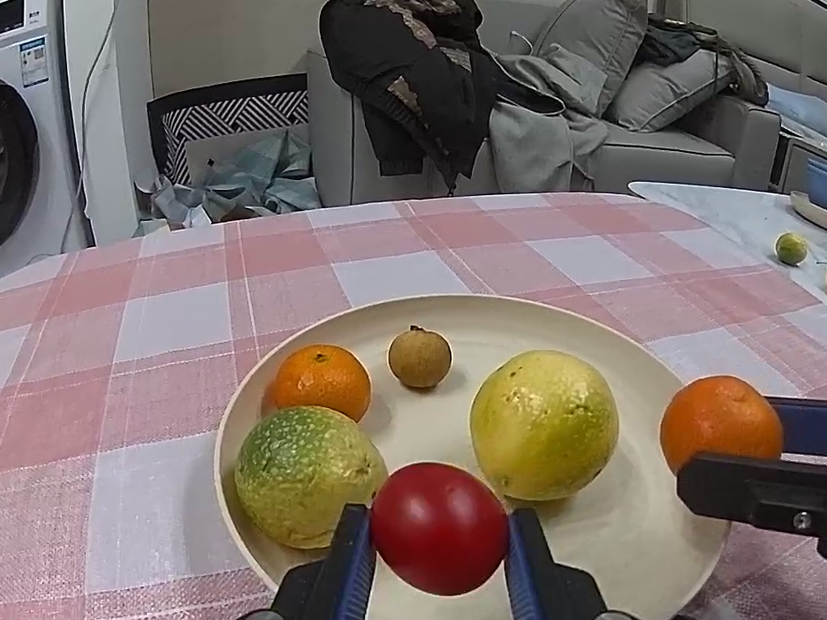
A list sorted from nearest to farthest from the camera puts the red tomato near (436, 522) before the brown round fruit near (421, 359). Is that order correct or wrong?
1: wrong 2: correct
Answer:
2
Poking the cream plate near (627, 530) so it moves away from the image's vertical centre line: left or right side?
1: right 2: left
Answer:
2
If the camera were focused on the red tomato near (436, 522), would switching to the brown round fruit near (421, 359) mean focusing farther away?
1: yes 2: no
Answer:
1
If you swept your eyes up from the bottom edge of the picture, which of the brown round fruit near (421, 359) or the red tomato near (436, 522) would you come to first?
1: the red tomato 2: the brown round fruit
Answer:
1
